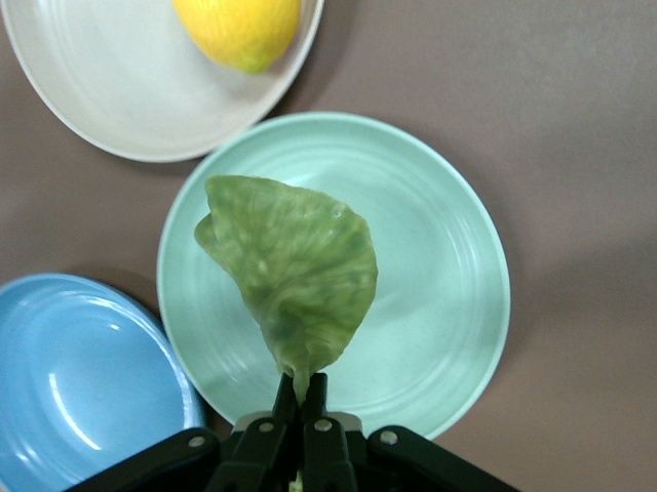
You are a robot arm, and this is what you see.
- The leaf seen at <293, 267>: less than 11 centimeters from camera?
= No
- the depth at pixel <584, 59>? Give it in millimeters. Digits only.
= 197
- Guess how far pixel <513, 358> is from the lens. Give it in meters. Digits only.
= 0.226
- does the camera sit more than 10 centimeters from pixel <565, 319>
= Yes
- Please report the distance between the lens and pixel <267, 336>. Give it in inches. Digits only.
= 6.4
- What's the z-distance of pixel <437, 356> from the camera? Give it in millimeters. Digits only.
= 226
